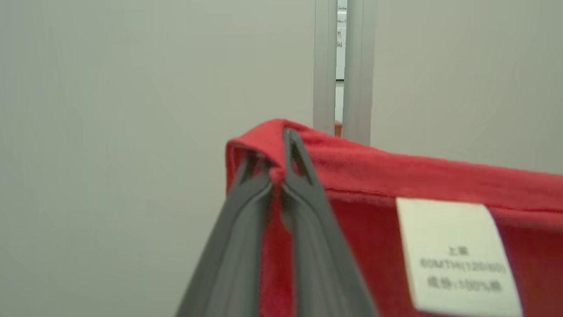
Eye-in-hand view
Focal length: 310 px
<question>Distance of the spot at pixel (334, 64) from the lens (centimeters)?</question>
<answer>41.2 cm, roughly.</answer>
<question>What's the distance to the spot at pixel (176, 81) from the camera position (centimeters)?</question>
<answer>38.6 cm.</answer>
<question>What is the Euclidean distance between the spot at pixel (98, 147) and the spot at pixel (157, 217) (centimeters)?</question>
<answer>Estimated: 12.2 cm.</answer>
<question>Give the depth of the spot at pixel (183, 98) relative to the camera. Measure in centimeters.</question>
<answer>Somewhere near 39.1 cm.</answer>
<question>What's the z-distance of the spot at pixel (29, 255) from the camera (centimeters)?</question>
<answer>Its depth is about 40.2 cm.</answer>
<question>Give the depth of the spot at pixel (118, 87) relative to the camera. Measure in centimeters.</question>
<answer>Roughly 38.0 cm from the viewpoint.</answer>
<question>How far from the camera would you say the spot at pixel (157, 217) is (centimeters)?</question>
<answer>It's 41.1 cm away.</answer>
